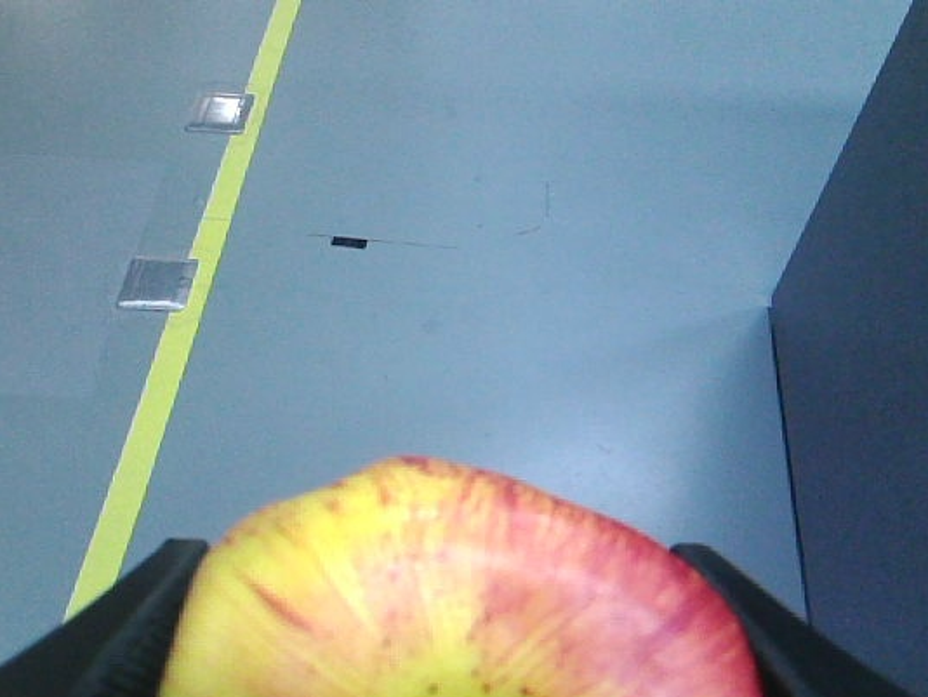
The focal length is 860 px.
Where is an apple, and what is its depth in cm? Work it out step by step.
Pixel: (426, 647)
Opposite edges: (174, 645), (746, 645)
Span in pixels = 746 − 174 = 572 px
Actual span ≈ 6.3 cm
Distance = focal length × actual span ÷ span in pixels = 860 × 6.3 ÷ 572 = 9.5 cm
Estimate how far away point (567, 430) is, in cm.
131.9
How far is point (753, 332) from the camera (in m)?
1.411
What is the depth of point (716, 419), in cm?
132.3
